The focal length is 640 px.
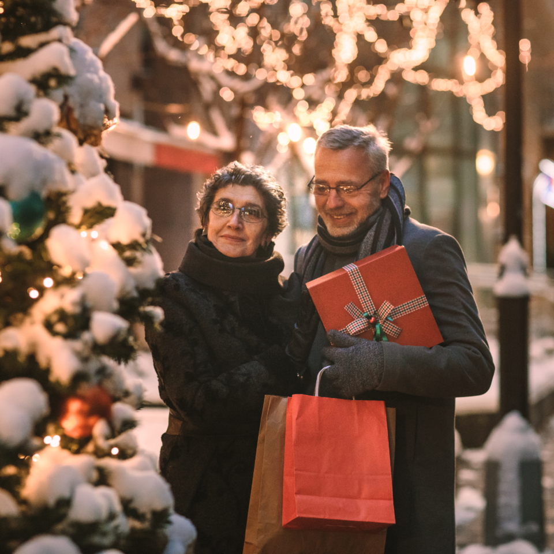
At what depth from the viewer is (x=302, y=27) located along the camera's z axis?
649 centimetres

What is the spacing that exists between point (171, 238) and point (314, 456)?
9456mm

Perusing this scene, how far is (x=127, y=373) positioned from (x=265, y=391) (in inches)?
24.2

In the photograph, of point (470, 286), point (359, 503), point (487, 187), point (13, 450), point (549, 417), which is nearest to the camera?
point (13, 450)

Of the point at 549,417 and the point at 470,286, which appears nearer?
the point at 470,286

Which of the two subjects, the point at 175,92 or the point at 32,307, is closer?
the point at 32,307

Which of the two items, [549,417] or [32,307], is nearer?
[32,307]

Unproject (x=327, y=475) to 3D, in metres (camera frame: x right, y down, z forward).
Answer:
(0.15, 0.59, 1.90)

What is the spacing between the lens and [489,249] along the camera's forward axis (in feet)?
59.8

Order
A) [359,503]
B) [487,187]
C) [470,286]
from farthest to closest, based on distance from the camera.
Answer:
[487,187], [470,286], [359,503]

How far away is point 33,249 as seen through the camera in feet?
4.50

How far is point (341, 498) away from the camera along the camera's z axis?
188cm

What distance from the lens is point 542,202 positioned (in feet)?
62.9

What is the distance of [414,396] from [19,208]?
145 cm

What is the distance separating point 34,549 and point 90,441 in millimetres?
250

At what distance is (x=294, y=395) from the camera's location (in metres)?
1.92

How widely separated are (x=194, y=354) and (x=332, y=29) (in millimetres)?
6071

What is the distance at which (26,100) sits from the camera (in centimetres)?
131

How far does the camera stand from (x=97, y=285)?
136cm

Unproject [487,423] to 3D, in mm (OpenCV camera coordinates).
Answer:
(2463, 1720, 7480)

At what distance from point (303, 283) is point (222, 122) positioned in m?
6.67

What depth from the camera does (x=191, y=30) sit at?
23.2 ft

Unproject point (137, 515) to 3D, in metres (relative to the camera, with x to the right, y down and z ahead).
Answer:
(-0.31, 0.52, 1.41)
